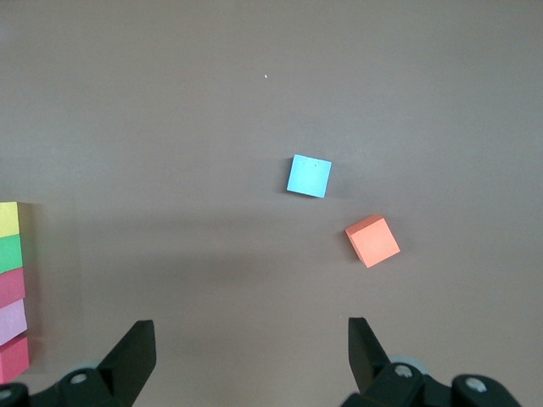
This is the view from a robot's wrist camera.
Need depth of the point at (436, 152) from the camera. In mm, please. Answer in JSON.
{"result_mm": 578}

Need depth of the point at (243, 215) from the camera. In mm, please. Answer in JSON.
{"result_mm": 594}

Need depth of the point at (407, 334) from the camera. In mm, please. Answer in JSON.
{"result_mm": 605}

